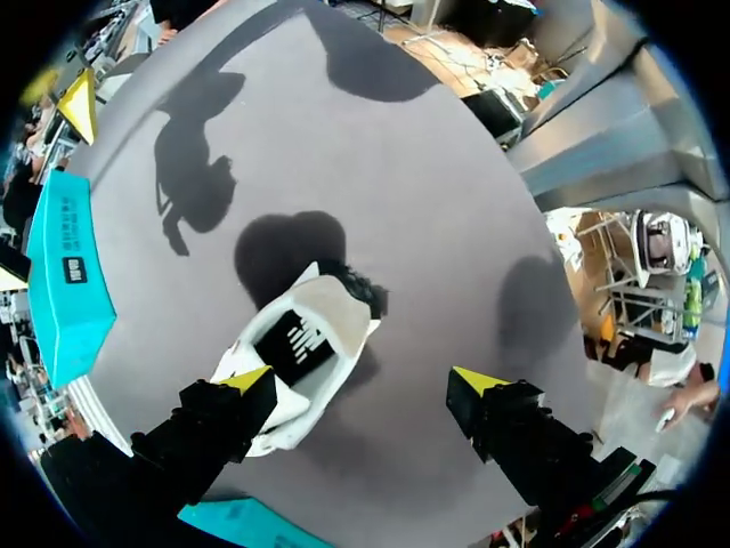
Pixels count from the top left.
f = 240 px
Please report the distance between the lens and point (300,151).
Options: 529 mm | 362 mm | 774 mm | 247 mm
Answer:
247 mm
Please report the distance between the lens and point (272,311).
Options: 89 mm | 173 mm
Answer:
173 mm
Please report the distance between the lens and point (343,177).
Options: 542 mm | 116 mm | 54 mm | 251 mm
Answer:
251 mm
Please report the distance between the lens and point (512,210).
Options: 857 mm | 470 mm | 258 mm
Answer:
258 mm
